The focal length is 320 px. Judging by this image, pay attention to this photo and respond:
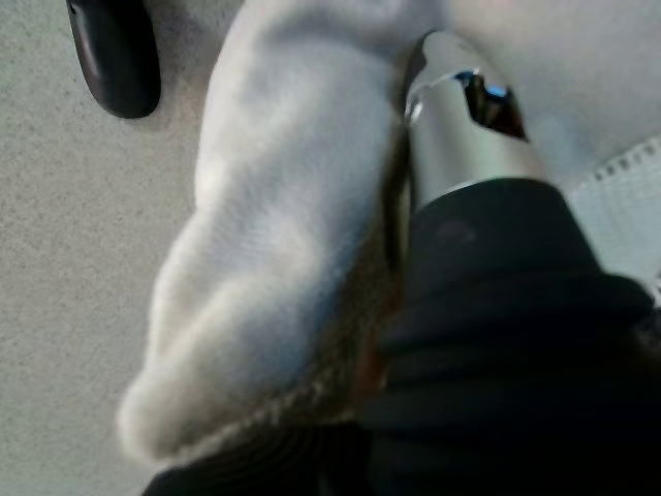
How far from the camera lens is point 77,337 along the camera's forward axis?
385 millimetres

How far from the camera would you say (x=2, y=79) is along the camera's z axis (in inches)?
11.77

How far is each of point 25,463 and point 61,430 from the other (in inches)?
2.78

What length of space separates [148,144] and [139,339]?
24.0 centimetres

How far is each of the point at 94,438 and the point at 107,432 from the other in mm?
19

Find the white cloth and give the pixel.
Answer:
(279, 206)

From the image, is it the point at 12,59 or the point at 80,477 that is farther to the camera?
the point at 80,477

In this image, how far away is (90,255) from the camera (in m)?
0.363

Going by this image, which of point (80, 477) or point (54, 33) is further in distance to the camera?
point (80, 477)

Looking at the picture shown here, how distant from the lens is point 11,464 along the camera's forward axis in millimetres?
408

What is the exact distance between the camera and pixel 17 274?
349mm

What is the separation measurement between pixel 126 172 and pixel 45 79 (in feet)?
0.349

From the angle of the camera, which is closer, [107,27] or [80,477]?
[107,27]

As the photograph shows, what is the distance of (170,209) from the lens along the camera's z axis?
0.370 metres

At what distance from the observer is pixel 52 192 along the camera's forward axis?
33.7 cm

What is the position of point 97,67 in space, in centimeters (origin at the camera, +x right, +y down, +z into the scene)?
(-22.6, -18.1, 31.0)

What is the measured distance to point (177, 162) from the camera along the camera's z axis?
35.8 cm

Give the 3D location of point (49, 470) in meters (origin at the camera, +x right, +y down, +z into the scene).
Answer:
(-0.379, 0.294, 0.424)
